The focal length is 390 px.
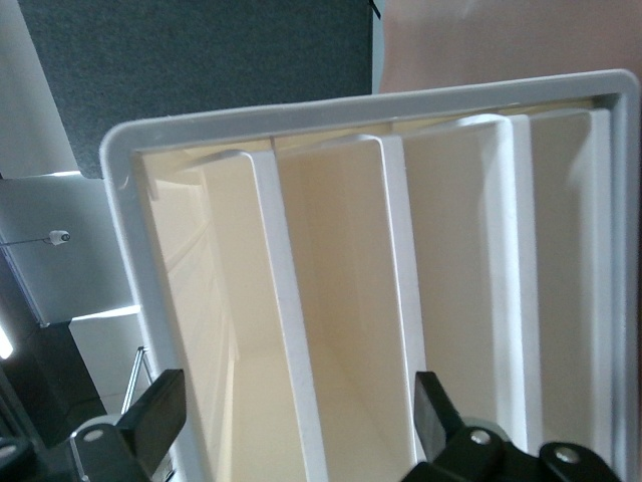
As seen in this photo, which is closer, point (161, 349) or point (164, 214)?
point (161, 349)

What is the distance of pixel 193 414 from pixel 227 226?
1.142 ft

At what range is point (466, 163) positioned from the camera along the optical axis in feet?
0.758

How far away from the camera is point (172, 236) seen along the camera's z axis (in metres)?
0.240

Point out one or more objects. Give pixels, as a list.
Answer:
- cream fronts (341, 302)

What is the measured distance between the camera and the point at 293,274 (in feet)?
0.651

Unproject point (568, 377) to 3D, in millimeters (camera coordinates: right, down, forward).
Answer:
(174, 94, 275)

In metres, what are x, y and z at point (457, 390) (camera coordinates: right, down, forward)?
(0.092, 0.100, 0.267)

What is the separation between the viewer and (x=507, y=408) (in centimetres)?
24.8

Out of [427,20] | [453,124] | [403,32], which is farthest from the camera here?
[403,32]

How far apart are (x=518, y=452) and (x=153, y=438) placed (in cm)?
10.9

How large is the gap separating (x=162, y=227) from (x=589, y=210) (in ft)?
0.845

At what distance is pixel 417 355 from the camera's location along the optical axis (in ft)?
0.732

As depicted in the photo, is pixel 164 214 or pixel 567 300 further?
pixel 567 300

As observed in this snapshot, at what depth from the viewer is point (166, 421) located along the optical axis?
13.3 centimetres

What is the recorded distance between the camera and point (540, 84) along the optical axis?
0.682ft

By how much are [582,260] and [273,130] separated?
217 mm

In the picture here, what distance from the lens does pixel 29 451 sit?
0.335ft
